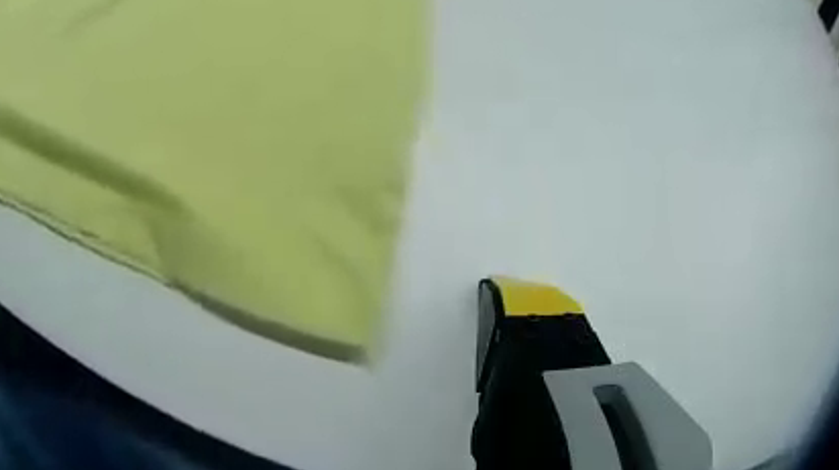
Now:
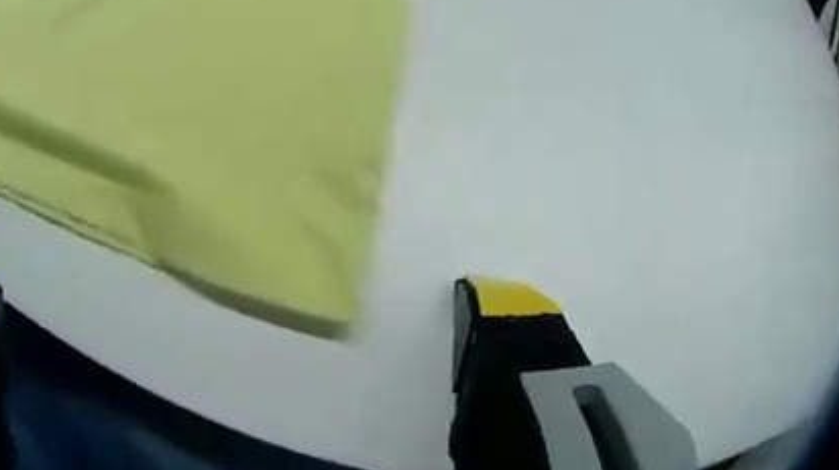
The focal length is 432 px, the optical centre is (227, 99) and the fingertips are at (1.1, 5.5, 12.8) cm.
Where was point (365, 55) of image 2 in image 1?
[385, 69]
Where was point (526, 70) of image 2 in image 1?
[546, 85]
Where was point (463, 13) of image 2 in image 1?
[484, 26]
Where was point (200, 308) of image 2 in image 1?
[216, 329]
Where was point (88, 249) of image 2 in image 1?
[102, 265]
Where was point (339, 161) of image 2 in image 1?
[357, 177]
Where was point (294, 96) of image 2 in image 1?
[312, 110]
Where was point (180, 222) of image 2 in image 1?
[195, 241]
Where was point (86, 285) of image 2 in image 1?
[99, 302]
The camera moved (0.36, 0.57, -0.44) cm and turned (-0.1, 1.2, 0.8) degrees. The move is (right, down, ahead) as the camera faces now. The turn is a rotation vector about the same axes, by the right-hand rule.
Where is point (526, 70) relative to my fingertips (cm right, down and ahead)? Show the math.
Match in image 1: (546, 85)
Lens distortion: too large to triangulate
Depth by eye ≈ 14.4 cm
Right of the camera ≈ 12.1 cm
Down from the camera ≈ -1.2 cm
From the fingertips = (right, down, depth) − fingertips = (12.1, -1.2, 14.4) − (1.1, 5.5, 12.8) = (11.0, -6.7, 1.6) cm
Between the fingers? no
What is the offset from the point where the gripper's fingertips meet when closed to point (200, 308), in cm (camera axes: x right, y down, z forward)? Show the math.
Match in image 1: (216, 329)
Lens distortion: too large to triangulate
Depth by eye ≈ 13.5 cm
Right of the camera ≈ -0.9 cm
Down from the camera ≈ 7.1 cm
From the fingertips = (right, down, depth) − fingertips = (-0.9, 7.1, 13.5) − (1.1, 5.5, 12.8) = (-2.0, 1.6, 0.7) cm
Between the fingers? maybe
